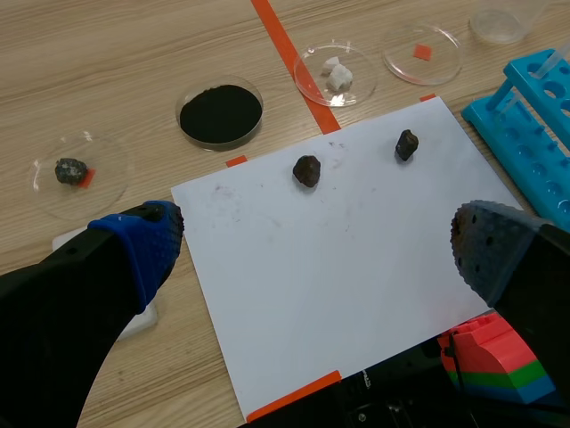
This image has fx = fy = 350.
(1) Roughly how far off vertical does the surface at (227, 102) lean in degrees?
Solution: 88 deg
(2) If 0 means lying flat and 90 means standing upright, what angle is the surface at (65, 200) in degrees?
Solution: 0 deg
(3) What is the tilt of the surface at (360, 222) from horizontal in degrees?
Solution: 0 deg
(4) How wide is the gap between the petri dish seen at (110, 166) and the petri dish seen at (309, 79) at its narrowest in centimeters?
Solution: 19.0 cm
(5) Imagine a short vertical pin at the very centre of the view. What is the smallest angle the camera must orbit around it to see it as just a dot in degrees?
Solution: 24 deg
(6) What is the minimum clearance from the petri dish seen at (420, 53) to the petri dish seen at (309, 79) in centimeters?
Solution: 1.7 cm
